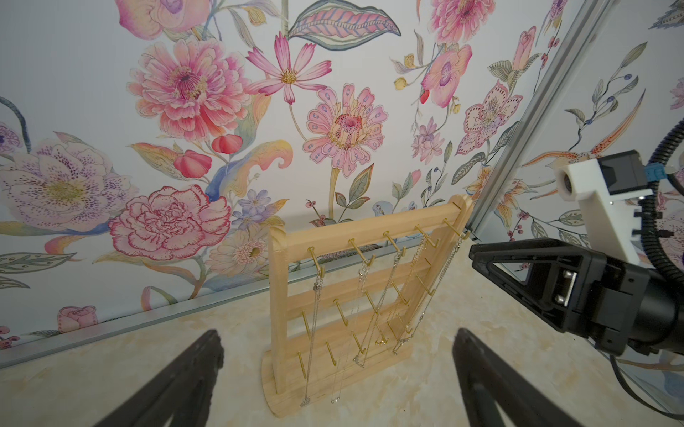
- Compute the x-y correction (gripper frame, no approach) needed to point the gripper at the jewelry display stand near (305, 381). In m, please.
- 0.049 meters left; 0.284 meters down
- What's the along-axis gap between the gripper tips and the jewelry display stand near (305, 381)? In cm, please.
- 14.4 centimeters
